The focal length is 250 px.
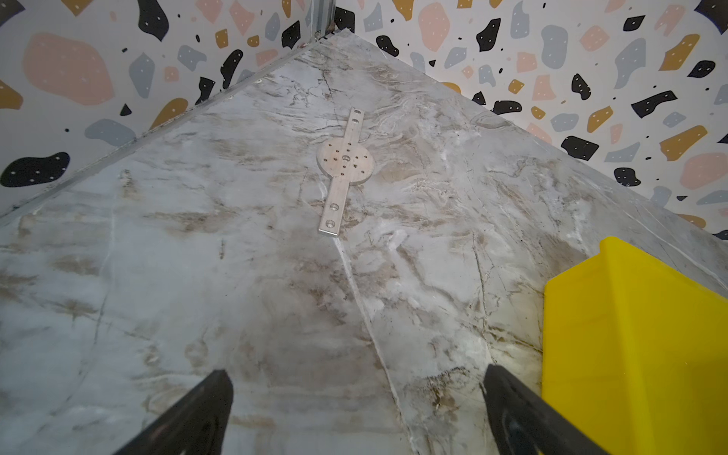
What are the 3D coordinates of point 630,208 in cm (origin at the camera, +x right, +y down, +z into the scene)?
(43.8, -4.6, 41.3)

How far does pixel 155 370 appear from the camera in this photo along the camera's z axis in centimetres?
16.0

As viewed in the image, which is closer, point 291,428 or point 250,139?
point 291,428

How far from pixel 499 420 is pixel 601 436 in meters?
0.132

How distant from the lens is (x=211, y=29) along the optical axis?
32.2 centimetres

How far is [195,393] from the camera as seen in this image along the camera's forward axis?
0.261ft

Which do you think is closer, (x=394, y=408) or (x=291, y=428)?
(x=291, y=428)

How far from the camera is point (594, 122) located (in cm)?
44.0

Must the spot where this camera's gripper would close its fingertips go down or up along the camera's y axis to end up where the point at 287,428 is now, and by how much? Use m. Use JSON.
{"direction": "down", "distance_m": 0.062}

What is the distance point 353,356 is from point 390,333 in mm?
36

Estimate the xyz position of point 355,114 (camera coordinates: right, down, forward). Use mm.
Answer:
(-6, -156, 344)

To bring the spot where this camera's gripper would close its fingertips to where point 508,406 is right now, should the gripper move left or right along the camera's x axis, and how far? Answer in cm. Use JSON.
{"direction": "right", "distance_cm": 4.8}

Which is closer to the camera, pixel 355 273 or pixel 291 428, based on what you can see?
pixel 291 428

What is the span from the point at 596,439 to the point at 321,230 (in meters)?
0.233

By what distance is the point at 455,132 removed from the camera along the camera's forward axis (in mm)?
394

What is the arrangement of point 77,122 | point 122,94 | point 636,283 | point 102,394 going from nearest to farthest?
point 102,394 → point 636,283 → point 77,122 → point 122,94

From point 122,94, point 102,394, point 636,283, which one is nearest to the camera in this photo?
point 102,394

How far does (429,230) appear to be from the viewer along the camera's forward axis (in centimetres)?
27.9

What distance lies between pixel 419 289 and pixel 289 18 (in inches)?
18.64

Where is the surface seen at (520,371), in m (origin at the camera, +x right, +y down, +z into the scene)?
(0.140, 0.108, 0.222)

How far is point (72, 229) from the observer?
190mm

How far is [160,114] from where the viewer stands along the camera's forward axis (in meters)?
0.313

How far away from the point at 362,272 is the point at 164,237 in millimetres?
163

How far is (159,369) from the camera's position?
161 mm

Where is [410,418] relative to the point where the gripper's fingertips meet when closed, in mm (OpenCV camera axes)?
(37, 69, 89)

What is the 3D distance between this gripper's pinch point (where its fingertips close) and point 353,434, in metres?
0.103

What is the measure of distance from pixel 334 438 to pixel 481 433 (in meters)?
0.110
